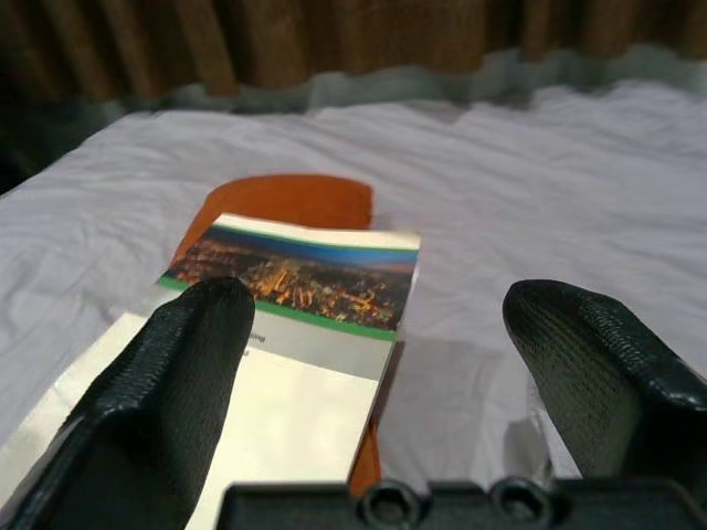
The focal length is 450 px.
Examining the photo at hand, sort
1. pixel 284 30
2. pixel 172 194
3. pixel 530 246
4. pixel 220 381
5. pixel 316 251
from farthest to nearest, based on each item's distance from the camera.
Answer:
1. pixel 284 30
2. pixel 172 194
3. pixel 530 246
4. pixel 316 251
5. pixel 220 381

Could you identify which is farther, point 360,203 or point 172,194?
point 172,194

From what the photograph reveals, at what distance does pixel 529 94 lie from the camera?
0.88 meters

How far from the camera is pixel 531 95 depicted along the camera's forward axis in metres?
0.88

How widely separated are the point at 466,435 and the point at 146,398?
33.1 centimetres

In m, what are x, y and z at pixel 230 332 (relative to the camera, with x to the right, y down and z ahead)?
(-0.026, 0.015, 0.092)

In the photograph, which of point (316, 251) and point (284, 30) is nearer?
point (316, 251)

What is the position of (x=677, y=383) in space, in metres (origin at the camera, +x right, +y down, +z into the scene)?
(0.043, 0.016, 0.060)

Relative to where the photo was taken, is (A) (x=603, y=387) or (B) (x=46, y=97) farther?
(B) (x=46, y=97)

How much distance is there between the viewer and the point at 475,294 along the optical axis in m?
0.48

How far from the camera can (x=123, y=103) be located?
103.6 centimetres

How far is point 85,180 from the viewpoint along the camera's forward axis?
33.14 inches

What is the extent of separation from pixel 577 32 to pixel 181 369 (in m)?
0.95

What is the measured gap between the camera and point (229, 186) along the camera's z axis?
23.04 inches

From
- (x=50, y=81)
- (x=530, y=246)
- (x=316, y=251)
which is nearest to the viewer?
(x=316, y=251)

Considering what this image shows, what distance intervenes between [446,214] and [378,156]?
0.23 meters

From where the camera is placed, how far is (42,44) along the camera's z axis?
0.97m

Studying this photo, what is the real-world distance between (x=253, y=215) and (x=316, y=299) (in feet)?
0.69

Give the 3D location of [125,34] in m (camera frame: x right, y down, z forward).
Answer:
(-0.461, -0.454, 0.886)

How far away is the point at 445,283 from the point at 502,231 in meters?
0.12

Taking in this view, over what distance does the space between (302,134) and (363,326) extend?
657 mm

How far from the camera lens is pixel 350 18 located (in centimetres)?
84.3

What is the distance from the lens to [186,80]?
1.01m
